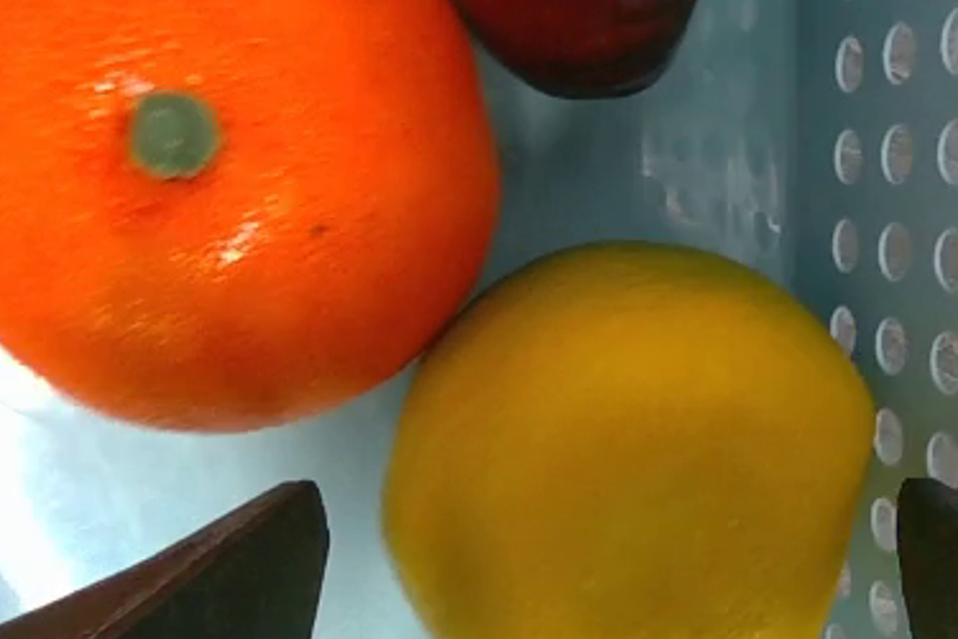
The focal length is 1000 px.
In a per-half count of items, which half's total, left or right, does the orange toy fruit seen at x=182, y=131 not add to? right
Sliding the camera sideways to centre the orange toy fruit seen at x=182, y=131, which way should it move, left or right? left
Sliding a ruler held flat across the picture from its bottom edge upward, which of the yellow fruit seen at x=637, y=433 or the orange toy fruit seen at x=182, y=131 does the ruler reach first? the yellow fruit
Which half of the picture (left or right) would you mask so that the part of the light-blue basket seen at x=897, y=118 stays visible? left
